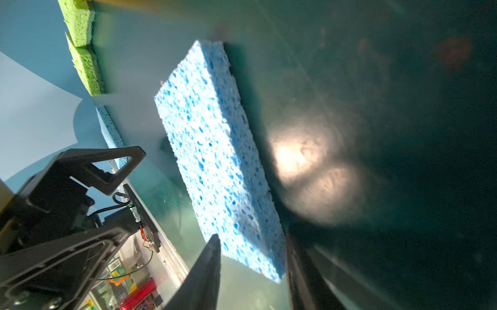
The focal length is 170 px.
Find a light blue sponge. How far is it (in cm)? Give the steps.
Position in the image: (202, 115)
Opposite edges: (184, 59), (251, 269)
Size in pixels = √((251 - 184)² + (269 - 59)²) = 220 px
Real size ≈ 11.7 cm
Distance = focal length × real size / size in pixels = 170 × 11.7 / 220 = 9.0 cm
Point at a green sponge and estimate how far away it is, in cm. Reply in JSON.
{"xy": [83, 55], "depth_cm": 27.9}
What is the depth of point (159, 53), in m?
0.140
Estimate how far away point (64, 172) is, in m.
0.188
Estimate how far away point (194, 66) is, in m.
0.088
